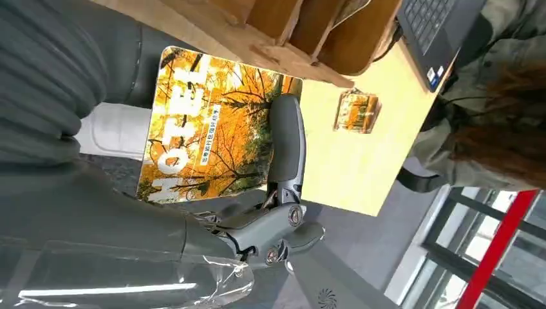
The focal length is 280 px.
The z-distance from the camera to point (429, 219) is 118.8 inches.
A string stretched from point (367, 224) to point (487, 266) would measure 41.4 inches.
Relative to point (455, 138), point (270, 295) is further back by 41.1 inches.
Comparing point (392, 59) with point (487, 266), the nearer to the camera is point (392, 59).
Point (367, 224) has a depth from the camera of 86.6 inches.
